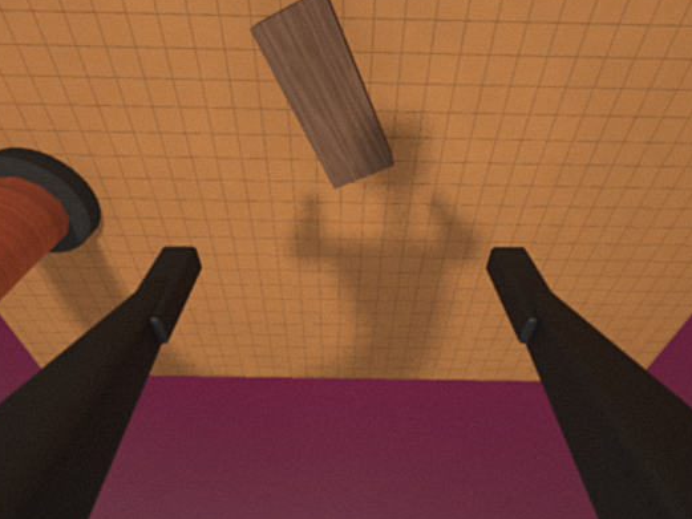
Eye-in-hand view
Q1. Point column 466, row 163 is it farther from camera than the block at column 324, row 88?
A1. yes

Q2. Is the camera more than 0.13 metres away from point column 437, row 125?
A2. yes

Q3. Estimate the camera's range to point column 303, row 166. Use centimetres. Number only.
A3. 29.4

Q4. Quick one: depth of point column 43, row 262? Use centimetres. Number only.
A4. 35.8

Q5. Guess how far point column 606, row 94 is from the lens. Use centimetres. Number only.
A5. 25.8

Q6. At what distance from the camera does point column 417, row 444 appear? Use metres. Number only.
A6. 2.423

